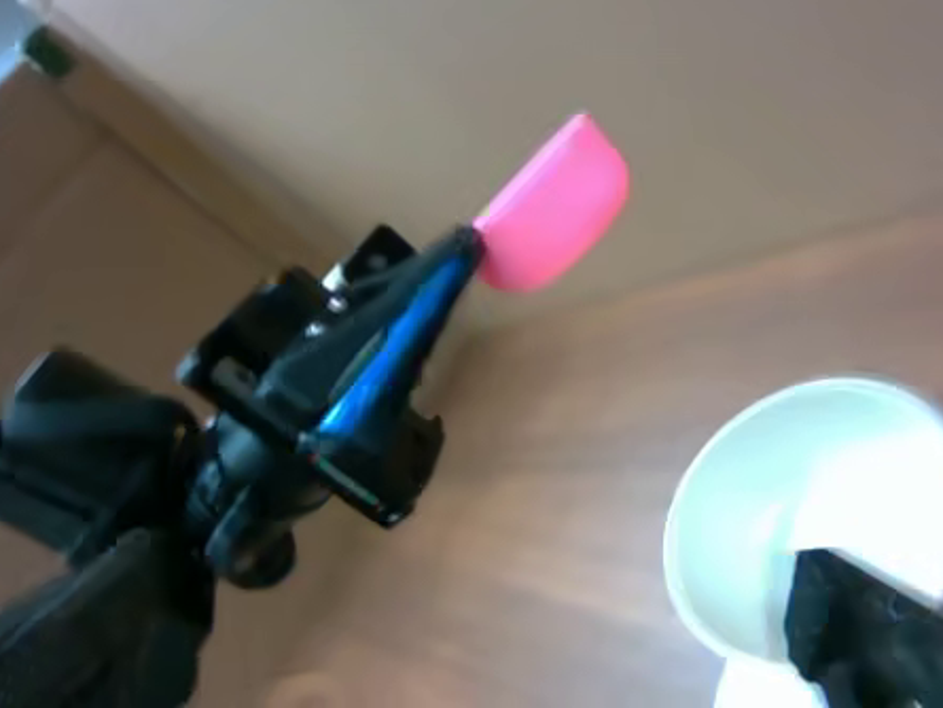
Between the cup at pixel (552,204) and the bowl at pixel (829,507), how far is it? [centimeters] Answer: 31.1
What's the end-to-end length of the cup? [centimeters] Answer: 6.7
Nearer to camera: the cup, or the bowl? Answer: cup
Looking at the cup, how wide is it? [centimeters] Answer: 3.7
